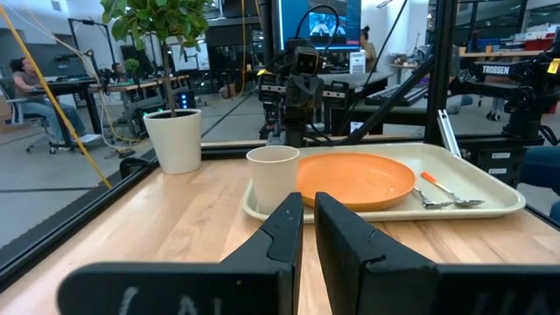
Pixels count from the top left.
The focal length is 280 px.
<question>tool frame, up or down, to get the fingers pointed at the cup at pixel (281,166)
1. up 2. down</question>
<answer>2. down</answer>
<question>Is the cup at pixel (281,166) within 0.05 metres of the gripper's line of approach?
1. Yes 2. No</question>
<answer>2. No</answer>
